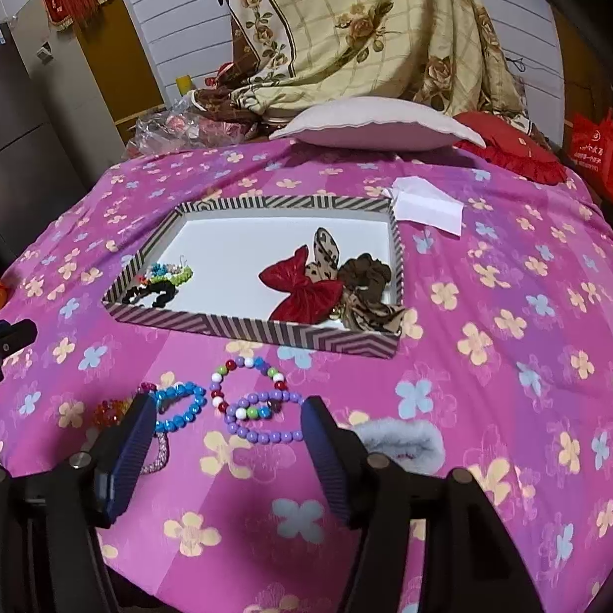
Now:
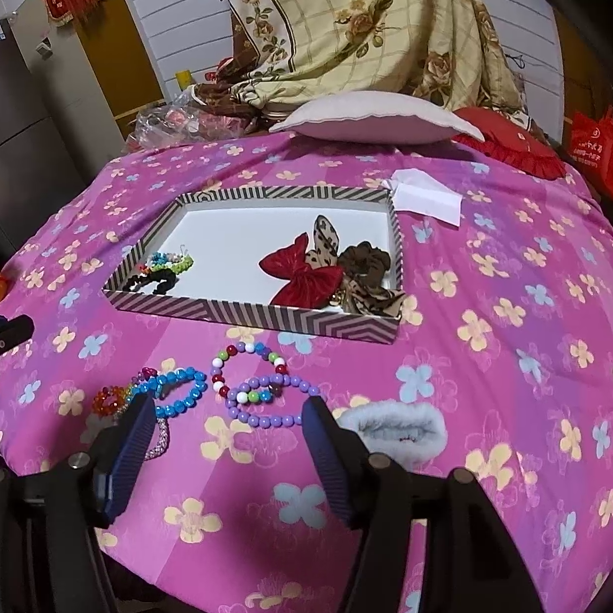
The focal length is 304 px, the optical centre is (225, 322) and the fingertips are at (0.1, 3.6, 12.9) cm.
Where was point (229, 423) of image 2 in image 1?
[228, 439]
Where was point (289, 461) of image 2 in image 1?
[288, 476]
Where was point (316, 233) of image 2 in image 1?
[316, 246]
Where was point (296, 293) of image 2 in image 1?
[295, 307]
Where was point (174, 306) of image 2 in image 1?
[173, 320]
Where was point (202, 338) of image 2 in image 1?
[201, 352]
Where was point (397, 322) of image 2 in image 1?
[397, 337]
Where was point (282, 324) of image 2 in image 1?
[282, 339]
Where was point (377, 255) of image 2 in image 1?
[378, 268]
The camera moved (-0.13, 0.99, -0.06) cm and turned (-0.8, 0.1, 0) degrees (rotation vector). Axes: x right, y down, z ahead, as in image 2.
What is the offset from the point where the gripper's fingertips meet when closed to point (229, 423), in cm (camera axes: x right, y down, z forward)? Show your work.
Same point in image 1: (228, 439)
Lens distortion: too large to triangulate
Depth ≈ 24.3 cm
Right of the camera ≈ 0.4 cm
Down from the camera ≈ 8.5 cm
From the fingertips = (right, down, depth) − fingertips = (0.4, 8.5, 24.3) − (0.1, 3.6, 12.9) = (0.3, 4.9, 11.4) cm
Between the fingers? no
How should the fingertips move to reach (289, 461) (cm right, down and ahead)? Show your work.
Same point in image 1: (288, 476)
Lens distortion: too large to triangulate
Depth ≈ 20.9 cm
Right of the camera ≈ 4.9 cm
Down from the camera ≈ 10.5 cm
From the fingertips = (right, down, depth) − fingertips = (4.9, 10.5, 20.9) − (0.1, 3.6, 12.9) = (4.8, 6.9, 8.0) cm
Between the fingers? no
